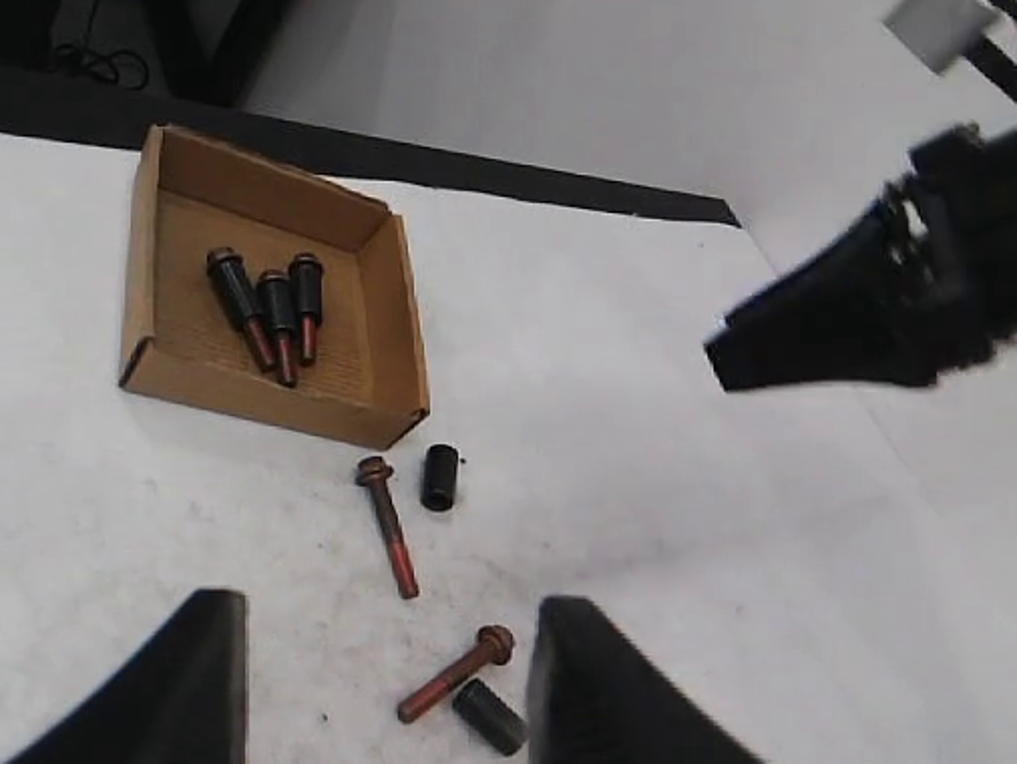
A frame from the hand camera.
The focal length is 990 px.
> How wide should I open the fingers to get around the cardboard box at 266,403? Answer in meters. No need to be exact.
Approximately 0.16 m.
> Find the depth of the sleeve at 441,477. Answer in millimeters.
About 524 mm.
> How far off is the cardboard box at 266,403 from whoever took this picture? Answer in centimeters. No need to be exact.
I'd estimate 49 cm.
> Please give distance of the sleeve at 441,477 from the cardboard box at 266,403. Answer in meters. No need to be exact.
Somewhere around 0.10 m.
